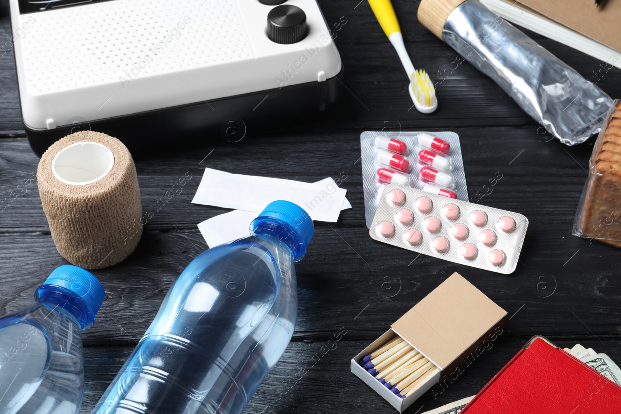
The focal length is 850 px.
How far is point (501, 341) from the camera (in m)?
0.47
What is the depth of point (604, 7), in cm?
57.7
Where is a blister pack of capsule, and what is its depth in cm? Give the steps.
Position in the image: (450, 228)
Endpoints: (376, 211), (520, 246)
Span in the image = √((520 − 376)² + (246 − 211)²) = 148 px
True span ≈ 8.8 cm
Depth = focal length × true span ÷ span in the image = 850 × 8.8 ÷ 148 = 50.5 cm
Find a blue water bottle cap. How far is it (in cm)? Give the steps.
Position in the image: (289, 222)
Endpoints: (263, 209), (310, 238)
Span in the image = √((310 − 263)² + (238 − 209)²) = 55 px
True span ≈ 3.0 cm
Depth = focal length × true span ÷ span in the image = 850 × 3.0 ÷ 55 = 46.4 cm
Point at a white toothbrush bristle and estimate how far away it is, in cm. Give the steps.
Position in the image: (424, 88)
Endpoints: (417, 69), (430, 106)
Span in the image = √((430 − 417)² + (106 − 69)²) = 39 px
True span ≈ 2.6 cm
Depth = focal length × true span ÷ span in the image = 850 × 2.6 ÷ 39 = 56.7 cm
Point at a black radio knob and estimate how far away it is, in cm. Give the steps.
Position in the image: (286, 24)
Endpoints: (268, 37), (305, 13)
Span in the image = √((305 − 268)² + (37 − 13)²) = 44 px
True span ≈ 2.8 cm
Depth = focal length × true span ÷ span in the image = 850 × 2.8 ÷ 44 = 54.1 cm
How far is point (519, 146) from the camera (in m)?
0.56
